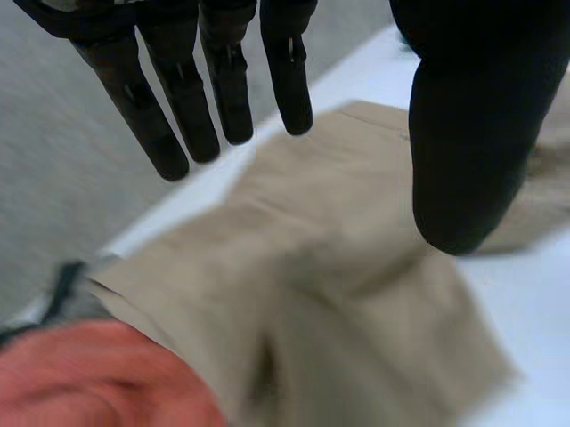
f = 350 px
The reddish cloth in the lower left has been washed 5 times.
What's the depth to the point at (x=323, y=124), in centimetres? Format: JSON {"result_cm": 58.7}
Give me the range from the camera to the point at (x=66, y=398). Measure in centimetres. Format: JSON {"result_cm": 24.9}
Checking: how far is the point at (x=84, y=369) from my camera right now, in centimetres? Format: JSON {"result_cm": 27.0}
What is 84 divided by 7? 12
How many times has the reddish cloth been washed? 5 times
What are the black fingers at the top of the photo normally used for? Gripping and picking things up
Could you estimate how far the orange cloth located at (x=98, y=382) is from the camera, in centimetres? Format: JSON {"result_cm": 26.2}
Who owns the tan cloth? I can't tell who owns it from the photo.
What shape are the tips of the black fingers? Rounded
